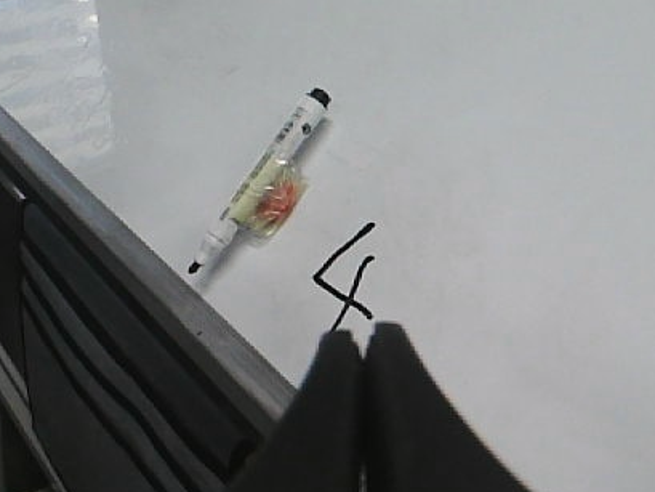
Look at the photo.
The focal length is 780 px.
Question: Check the photo: how much farther is pixel <103, 56> than pixel <223, 88>?
Answer: 0.104 m

Question: How far into the scene is pixel <53, 225>, counting from the camera?
Answer: 0.689 m

Question: How far does the camera sit from pixel <45, 141>?
Answer: 0.641 m

